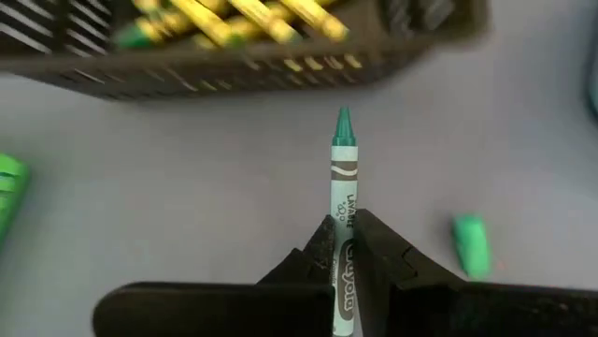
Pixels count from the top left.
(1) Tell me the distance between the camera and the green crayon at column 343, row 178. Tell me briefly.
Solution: Looks like 9.7 cm.
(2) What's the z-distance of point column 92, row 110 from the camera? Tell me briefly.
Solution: Around 13.9 cm.
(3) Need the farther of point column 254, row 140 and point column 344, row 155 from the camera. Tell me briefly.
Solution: Point column 254, row 140 sits farther back.
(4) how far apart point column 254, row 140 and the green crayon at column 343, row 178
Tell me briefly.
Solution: The distance is about 5.5 cm.
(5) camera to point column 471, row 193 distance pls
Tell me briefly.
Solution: Depth: 13.2 cm.
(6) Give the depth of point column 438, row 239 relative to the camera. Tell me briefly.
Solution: It's about 12.9 cm away.
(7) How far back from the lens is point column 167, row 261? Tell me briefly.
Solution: Depth: 12.8 cm.
